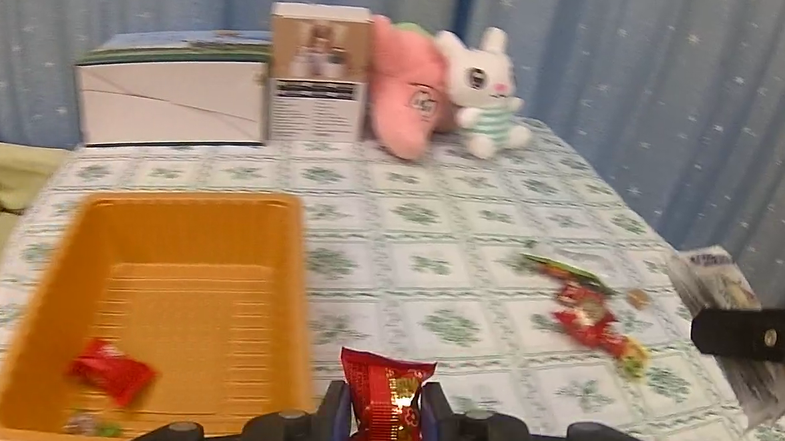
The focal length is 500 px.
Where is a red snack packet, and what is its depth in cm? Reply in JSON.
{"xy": [102, 363], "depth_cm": 31.8}
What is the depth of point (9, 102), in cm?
97.8
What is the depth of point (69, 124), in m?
1.047
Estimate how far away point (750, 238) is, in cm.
105.6
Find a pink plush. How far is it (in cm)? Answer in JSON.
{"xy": [410, 104], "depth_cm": 67.9}
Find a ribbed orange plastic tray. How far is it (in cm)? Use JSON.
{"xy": [191, 281], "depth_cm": 43.7}
